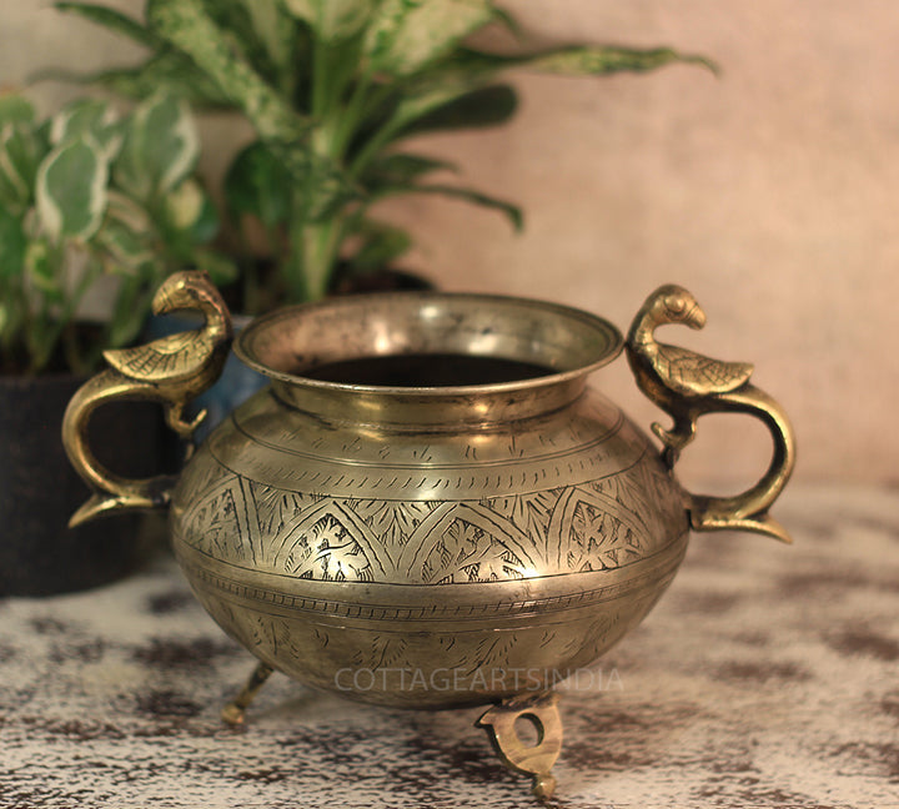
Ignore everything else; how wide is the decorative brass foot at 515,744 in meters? 0.026 m
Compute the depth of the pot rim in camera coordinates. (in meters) 0.708 m
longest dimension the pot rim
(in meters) 0.159 m
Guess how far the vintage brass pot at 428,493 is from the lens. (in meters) 0.589 m
